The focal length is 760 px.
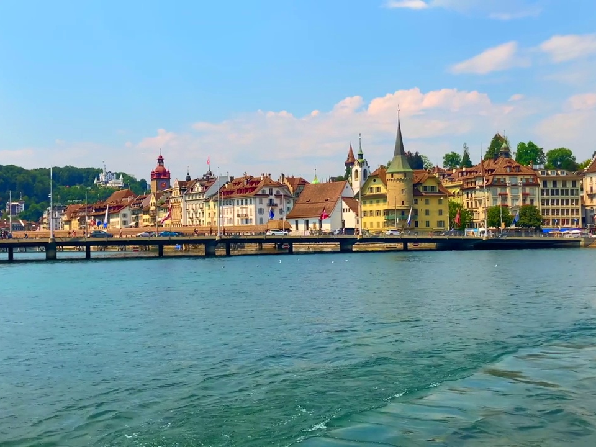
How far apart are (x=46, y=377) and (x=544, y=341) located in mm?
16388

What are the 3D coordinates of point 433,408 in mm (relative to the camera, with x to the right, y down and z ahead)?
(3135, 4290, 17596)

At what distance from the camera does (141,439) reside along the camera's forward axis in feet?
52.0

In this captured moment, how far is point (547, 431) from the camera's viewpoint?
15611 mm

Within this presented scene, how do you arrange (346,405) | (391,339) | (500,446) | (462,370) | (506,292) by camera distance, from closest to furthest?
1. (500,446)
2. (346,405)
3. (462,370)
4. (391,339)
5. (506,292)

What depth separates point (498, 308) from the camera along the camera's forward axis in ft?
118

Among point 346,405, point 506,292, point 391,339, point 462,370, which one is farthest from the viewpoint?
point 506,292

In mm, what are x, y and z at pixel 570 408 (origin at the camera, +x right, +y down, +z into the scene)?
(6194, 4209, 17193)

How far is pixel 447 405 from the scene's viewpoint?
17.8 metres

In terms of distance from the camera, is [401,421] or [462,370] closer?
[401,421]

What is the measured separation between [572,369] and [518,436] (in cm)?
697

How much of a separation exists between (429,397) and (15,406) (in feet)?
33.5

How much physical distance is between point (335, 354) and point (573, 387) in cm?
784

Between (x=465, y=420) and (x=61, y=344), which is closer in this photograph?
(x=465, y=420)

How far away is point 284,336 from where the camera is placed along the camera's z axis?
93.5 feet

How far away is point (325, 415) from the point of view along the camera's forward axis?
17310 millimetres

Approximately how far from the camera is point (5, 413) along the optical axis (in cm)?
1817

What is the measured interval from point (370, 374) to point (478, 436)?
6.25 m

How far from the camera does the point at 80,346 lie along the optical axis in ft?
90.6

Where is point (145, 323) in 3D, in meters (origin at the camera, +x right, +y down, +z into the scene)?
(-6.71, 4.42, 33.43)

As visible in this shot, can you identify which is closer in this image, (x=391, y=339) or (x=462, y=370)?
(x=462, y=370)

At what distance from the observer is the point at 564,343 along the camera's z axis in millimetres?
25619

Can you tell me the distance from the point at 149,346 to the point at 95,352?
1.92 m
